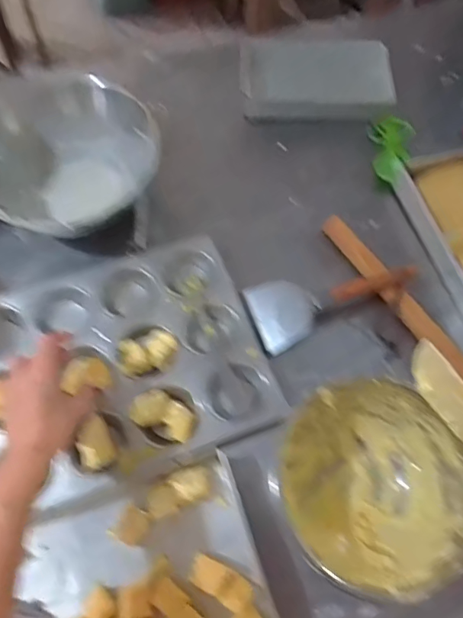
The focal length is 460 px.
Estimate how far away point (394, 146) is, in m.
0.698
